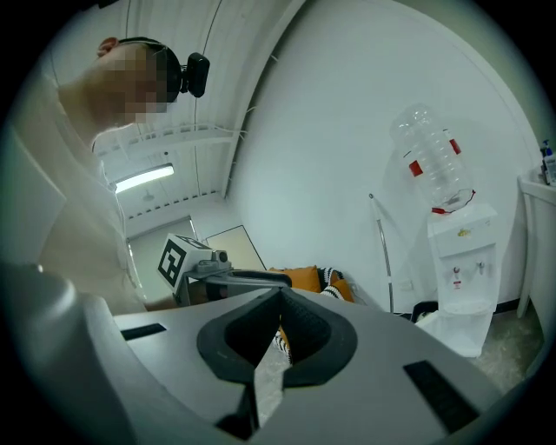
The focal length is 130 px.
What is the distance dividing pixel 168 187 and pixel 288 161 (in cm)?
253.6

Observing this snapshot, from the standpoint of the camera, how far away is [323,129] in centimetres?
85.1

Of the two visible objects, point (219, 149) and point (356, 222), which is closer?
point (356, 222)

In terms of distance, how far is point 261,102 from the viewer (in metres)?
1.253

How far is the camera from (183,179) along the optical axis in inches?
87.42

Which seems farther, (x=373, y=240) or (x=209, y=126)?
(x=209, y=126)

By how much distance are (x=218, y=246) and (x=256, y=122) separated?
2.464 meters

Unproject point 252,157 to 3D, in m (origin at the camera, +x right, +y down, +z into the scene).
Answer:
(-0.413, -0.972, 1.793)

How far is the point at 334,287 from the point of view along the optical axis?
0.963 m

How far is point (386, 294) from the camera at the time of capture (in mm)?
811

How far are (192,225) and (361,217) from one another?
3.459 m

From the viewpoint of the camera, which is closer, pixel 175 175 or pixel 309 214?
pixel 309 214

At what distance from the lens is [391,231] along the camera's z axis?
70.6cm

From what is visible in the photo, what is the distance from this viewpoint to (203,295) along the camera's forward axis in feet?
0.469

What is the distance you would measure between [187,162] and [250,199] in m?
1.333

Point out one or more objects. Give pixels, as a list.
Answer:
- dispenser [466,260]

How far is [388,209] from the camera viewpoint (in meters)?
0.688

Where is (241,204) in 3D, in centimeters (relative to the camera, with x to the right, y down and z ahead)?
(-84.4, -40.6, 273.4)
